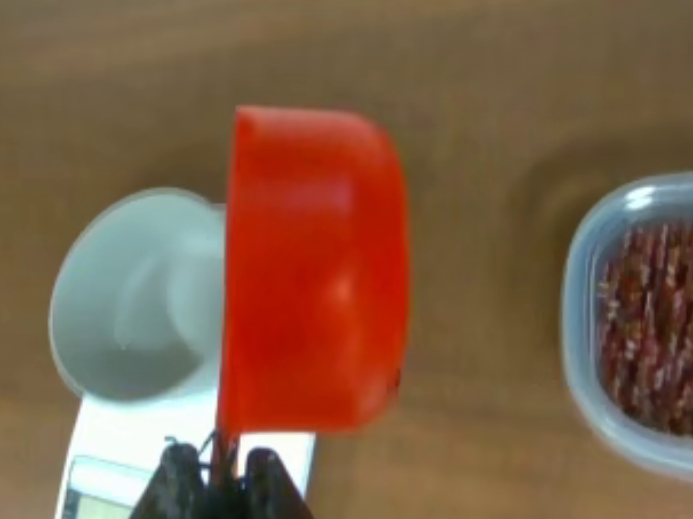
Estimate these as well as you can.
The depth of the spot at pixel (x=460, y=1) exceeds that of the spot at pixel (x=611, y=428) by 18.5 cm.
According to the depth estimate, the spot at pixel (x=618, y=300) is 33.5 cm from the camera.
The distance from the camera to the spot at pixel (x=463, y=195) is 43.8 cm.
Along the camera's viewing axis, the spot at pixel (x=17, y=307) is 52.7 cm out.
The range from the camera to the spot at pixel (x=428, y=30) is 48.8 cm.
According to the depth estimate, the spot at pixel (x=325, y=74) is 50.4 cm from the camera.
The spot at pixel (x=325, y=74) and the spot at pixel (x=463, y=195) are 13.6 cm apart.
